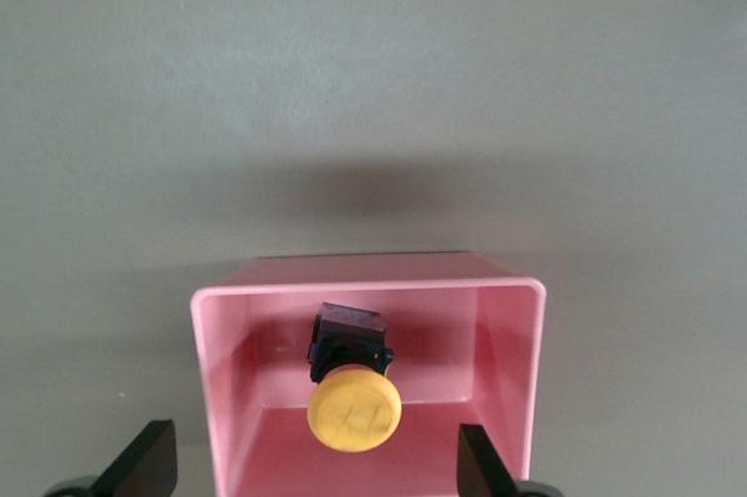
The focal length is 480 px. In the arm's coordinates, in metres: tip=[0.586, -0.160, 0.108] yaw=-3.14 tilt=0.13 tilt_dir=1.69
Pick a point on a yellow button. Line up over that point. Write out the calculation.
Yellow button: pixel (356, 404)
Going straight down, the gripper lands at: (324, 390)
Error right in the picture: about 0.013 m
Error up in the picture: about -0.005 m
Picture right, in the arm's axes = (cos(yaw), sin(yaw)) = (cos(-3.14), sin(-3.14)) = (-1.000, -0.002)
Picture up, in the arm's axes = (-sin(yaw), cos(yaw)) = (0.002, -1.000)
Move = error right * picture right + error up * picture up = 0.013 * (-1.000, -0.002) + (-0.005) * (0.002, -1.000) = (-0.013, 0.005) m
New position = tip + move = (0.586, -0.160) + (-0.013, 0.005) = (0.573, -0.155) m
Length of the move = sqrt((-0.013)^2 + 0.005^2) = 0.014 m
Lined up before the move (within 0.02 m)? 0.014 < 0.02, so yes
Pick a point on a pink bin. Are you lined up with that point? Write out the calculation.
Pink bin: pixel (464, 317)
Going straight down, the gripper lands at: (324, 390)
Error right in the picture: about 0.077 m
Error up in the picture: about 0.000 m
Picture right, in the arm's axes = (cos(yaw), sin(yaw)) = (cos(-3.14), sin(-3.14)) = (-1.000, -0.002)
Picture up, in the arm's axes = (-sin(yaw), cos(yaw)) = (0.002, -1.000)
Move = error right * picture right + error up * picture up = 0.077 * (-1.000, -0.002) + 0.000 * (0.002, -1.000) = (-0.077, 0.000) m
New position = tip + move = (0.586, -0.160) + (-0.077, 0.000) = (0.509, -0.160) m
Length of the move = sqrt((-0.077)^2 + 0.000^2) = 0.077 m
Lined up (within 0.02 m)? 0.077 >= 0.02, so no
